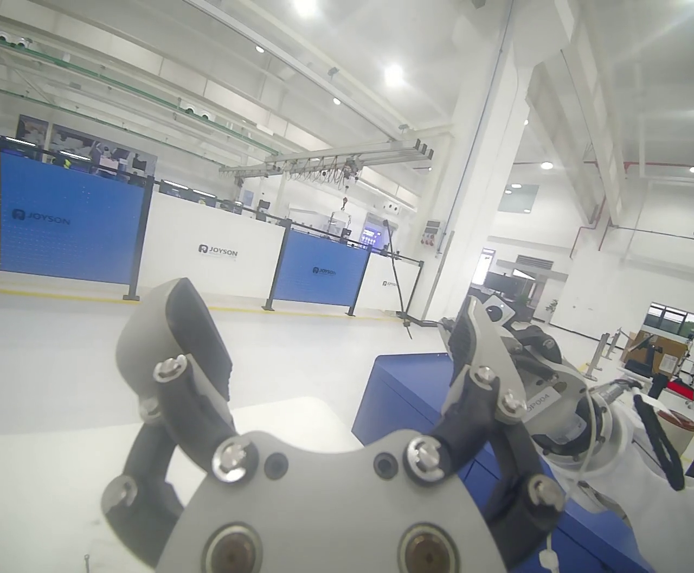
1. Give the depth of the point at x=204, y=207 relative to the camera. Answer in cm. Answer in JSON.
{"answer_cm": 258.7}
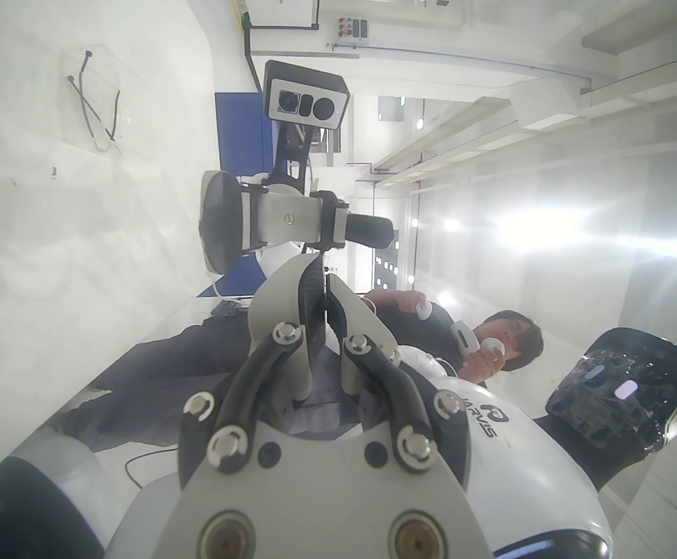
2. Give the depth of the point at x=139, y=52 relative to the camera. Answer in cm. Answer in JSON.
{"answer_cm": 32.8}
